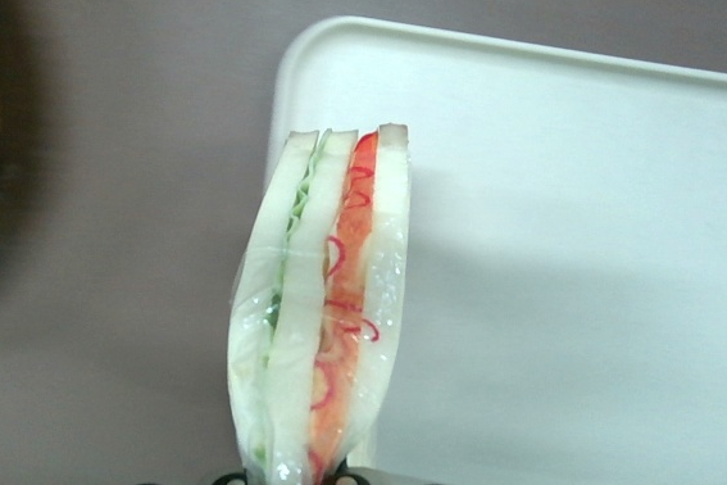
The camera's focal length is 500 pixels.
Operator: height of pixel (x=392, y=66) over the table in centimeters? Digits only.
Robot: 0.0
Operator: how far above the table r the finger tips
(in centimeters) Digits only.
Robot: 12.8
